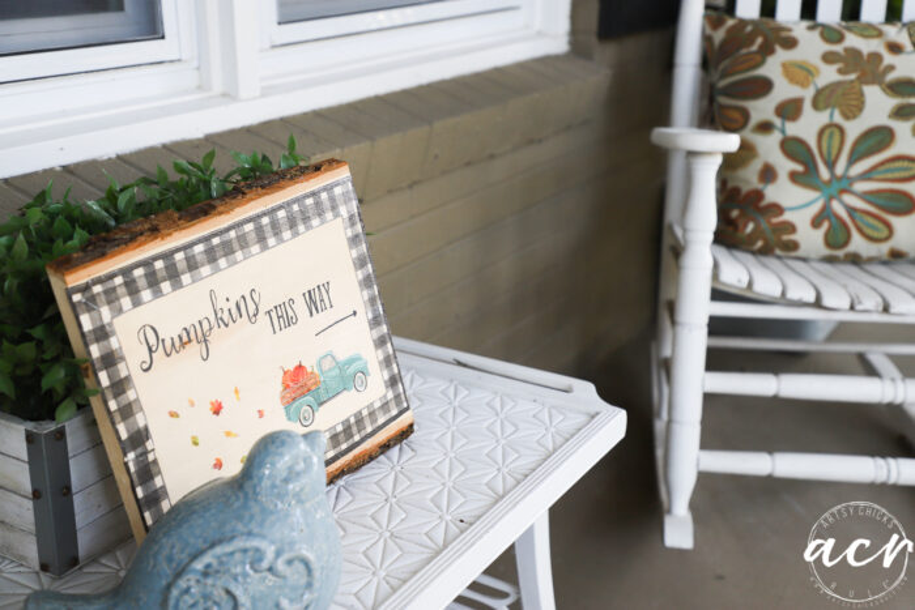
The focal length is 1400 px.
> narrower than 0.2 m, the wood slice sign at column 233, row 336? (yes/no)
no
